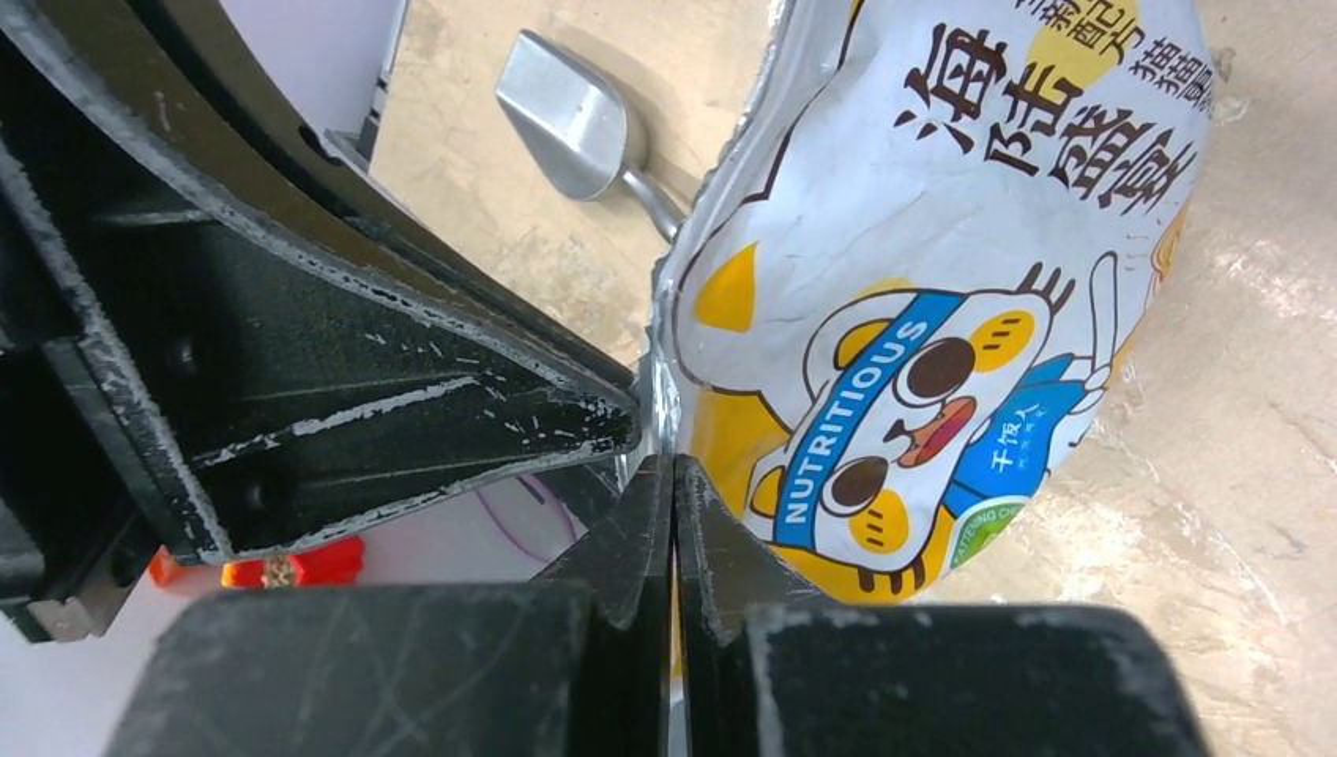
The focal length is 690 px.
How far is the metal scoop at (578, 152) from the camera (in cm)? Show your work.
Actual size ≈ 8.0 cm
Endpoints: (550, 181), (628, 103)
Size in pixels = √((628 - 550)² + (181 - 103)²) = 110 px
Depth = focal length · actual size / size in pixels = 690 · 8.0 / 110 = 50.2 cm
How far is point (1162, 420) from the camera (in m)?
0.33
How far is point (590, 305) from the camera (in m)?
0.53
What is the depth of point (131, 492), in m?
0.11
